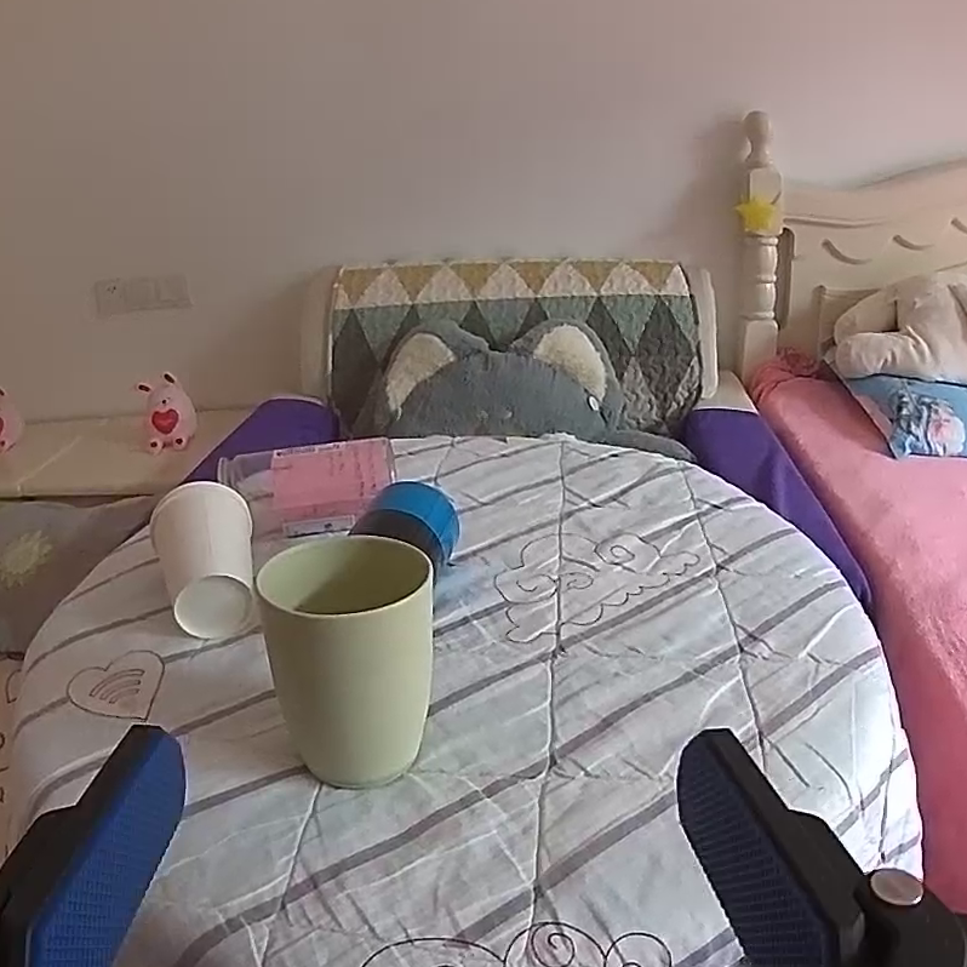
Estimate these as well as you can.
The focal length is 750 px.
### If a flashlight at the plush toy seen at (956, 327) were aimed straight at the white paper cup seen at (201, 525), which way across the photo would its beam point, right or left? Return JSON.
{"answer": "left"}

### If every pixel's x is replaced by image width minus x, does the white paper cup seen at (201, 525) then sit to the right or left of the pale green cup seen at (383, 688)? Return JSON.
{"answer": "right"}

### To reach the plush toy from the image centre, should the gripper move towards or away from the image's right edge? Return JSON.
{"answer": "towards"}

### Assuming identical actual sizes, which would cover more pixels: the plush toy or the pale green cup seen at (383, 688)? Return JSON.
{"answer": "the pale green cup"}

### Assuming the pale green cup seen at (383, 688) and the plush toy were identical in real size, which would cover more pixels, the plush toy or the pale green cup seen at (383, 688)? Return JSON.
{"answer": "the pale green cup"}

